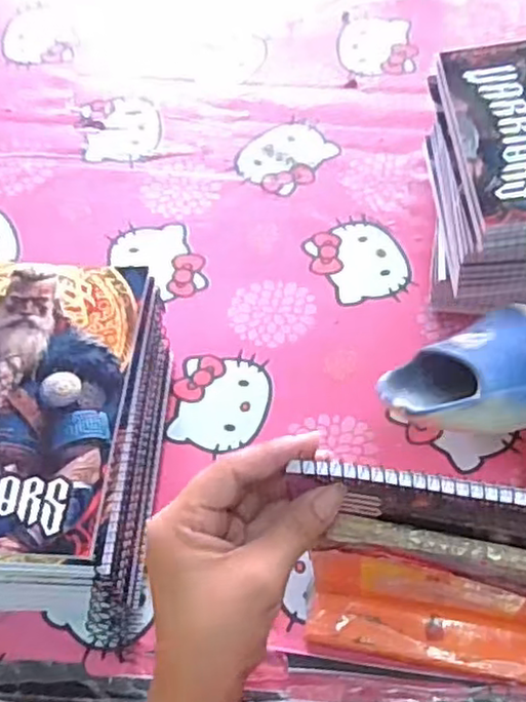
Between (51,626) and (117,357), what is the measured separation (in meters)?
0.18

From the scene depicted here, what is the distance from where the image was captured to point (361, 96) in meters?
0.69

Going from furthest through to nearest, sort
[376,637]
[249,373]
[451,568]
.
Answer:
[249,373]
[376,637]
[451,568]

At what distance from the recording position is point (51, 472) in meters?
0.40

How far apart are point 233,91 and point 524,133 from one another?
0.34 meters

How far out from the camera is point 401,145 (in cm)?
64.8

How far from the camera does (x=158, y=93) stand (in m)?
0.72

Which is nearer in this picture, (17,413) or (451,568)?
(451,568)

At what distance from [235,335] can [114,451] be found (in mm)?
173

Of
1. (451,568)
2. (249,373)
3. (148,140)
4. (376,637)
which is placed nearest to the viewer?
(451,568)

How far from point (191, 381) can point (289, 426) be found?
0.275 ft

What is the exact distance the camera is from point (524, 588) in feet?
1.10

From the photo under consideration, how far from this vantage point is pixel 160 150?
678 millimetres

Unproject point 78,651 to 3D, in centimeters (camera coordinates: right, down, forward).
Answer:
(-11.9, 19.2, 42.3)

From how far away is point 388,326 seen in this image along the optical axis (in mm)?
544

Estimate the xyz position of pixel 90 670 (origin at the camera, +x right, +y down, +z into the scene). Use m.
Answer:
(-0.110, 0.201, 0.413)

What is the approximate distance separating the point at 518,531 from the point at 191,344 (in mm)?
306

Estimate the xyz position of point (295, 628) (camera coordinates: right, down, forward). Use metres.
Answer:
(0.020, 0.178, 0.415)

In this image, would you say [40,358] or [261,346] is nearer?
[40,358]

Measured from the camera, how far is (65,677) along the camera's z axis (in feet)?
1.36

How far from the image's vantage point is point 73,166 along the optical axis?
0.67 m

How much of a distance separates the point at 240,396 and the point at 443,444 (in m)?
0.15
